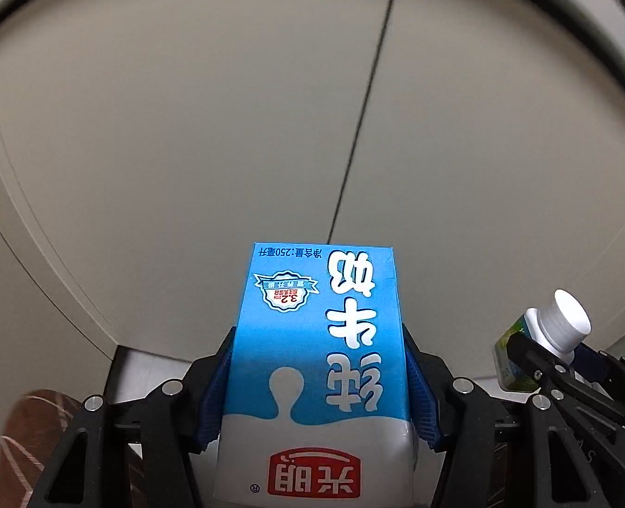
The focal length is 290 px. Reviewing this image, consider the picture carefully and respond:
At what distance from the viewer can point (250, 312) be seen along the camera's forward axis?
10.5cm

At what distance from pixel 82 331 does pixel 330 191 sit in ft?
1.782

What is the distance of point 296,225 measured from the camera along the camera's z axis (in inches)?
10.00

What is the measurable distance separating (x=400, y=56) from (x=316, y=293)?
151 mm

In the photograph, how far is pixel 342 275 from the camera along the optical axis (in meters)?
0.117

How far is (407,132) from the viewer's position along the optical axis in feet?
0.593

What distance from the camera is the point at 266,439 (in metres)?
0.073

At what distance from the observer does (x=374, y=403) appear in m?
0.082

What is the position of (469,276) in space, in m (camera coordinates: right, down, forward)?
(0.180, 0.024, 0.294)

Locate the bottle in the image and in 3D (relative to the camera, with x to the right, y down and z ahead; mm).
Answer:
[551, 330], at (136, 42, 116)

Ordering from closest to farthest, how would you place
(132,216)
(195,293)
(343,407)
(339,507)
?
(339,507) → (343,407) → (132,216) → (195,293)

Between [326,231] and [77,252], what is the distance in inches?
13.38

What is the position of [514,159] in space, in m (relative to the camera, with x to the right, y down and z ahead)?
(0.163, -0.078, 0.180)

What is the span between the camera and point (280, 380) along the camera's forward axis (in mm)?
88

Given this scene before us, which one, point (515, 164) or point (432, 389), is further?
point (515, 164)

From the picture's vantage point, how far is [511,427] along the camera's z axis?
0.055 meters

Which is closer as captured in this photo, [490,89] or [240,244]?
[490,89]

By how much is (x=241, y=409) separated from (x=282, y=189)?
177 mm
